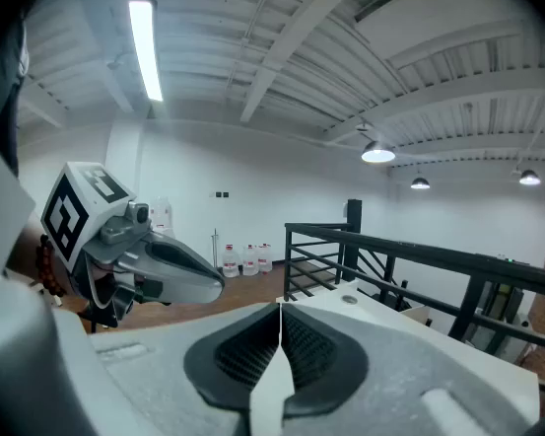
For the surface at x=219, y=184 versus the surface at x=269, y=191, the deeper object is the surface at x=269, y=191.
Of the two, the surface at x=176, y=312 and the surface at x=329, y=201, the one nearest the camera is the surface at x=176, y=312.
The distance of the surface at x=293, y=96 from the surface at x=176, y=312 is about 354 cm.
